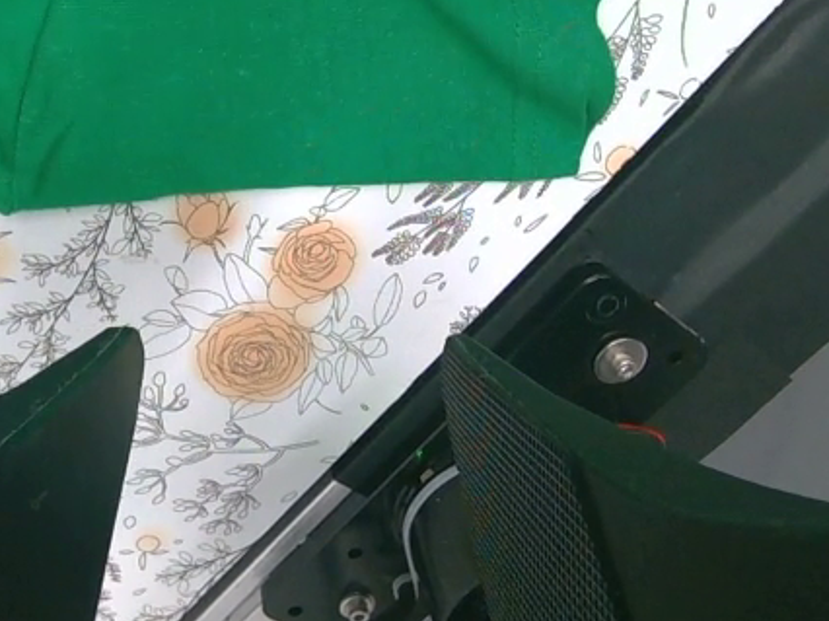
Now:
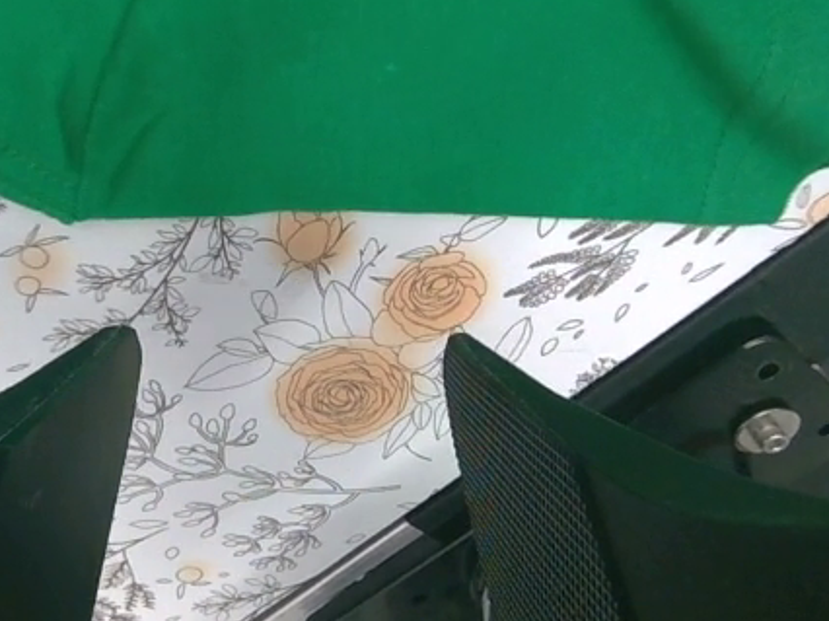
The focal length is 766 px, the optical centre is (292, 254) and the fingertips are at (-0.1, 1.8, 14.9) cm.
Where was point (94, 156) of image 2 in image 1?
[22, 158]
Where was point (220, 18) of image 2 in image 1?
[107, 44]
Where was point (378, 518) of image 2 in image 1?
[305, 474]
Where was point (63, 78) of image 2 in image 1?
out of view
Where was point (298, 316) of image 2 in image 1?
[205, 286]
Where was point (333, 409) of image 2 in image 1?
[248, 370]
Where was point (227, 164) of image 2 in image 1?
[128, 158]
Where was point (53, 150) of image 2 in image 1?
out of view
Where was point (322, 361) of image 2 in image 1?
[231, 326]
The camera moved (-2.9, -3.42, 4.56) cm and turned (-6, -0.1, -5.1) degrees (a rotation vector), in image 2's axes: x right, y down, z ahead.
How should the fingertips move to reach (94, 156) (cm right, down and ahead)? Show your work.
In image 1: (22, 158)
Lens distortion: small
With the camera's turn undone = (22, 158) rotated by (6, 0.1, 5.1) degrees = (31, 51)
Disparity in y = 51 - 156 = -105 px
Pixels from centre = 51 - 254 = -203 px
Depth = (focal length · move down - pixels from centre · move ahead) / disparity = (766 · (-3.42) - (-203) · 4.56) / (-105) = (-2619.72 - (-925.68)) / (-105) = -1694.04 / (-105) = 16.1 cm
Right of the camera = (x - centre x) · depth / focal length = (94 - 292) · 16.1 / 766 = -4.2 cm
Down from the camera = (y - centre y) · depth / focal length = (156 - 254) · 16.1 / 766 = -2.1 cm
Offset = (right, down, depth) - fingertips = (-4.2, -2.1, 16.1) - (-0.1, 1.8, 14.9) = (-4.1, -3.9, 1.2) cm
Would the fingertips close on that exact spot? no
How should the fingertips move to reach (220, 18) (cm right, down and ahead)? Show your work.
In image 1: (107, 44)
Lens distortion: small
With the camera's turn undone = (107, 44) rotated by (6, 0.1, 5.1) degrees = (125, -61)
Disparity in x = 125 - 220 = -95 px
Pixels from centre = 125 - 292 = -167 px
Depth = (focal length · move right - pixels from centre · move ahead) / disparity = (766 · (-2.9) - (-167) · 4.56) / (-95) = (-2221.4 - (-761.52)) / (-95) = -1459.88 / (-95) = 15.4 cm
Right of the camera = (x - centre x) · depth / focal length = (220 - 292) · 15.4 / 766 = -1.4 cm
Down from the camera = (y - centre y) · depth / focal length = (18 - 254) · 15.4 / 766 = -4.7 cm
Offset = (right, down, depth) - fingertips = (-1.4, -4.7, 15.4) - (-0.1, 1.8, 14.9) = (-1.3, -6.5, 0.5) cm
Would the fingertips close on that exact spot? no
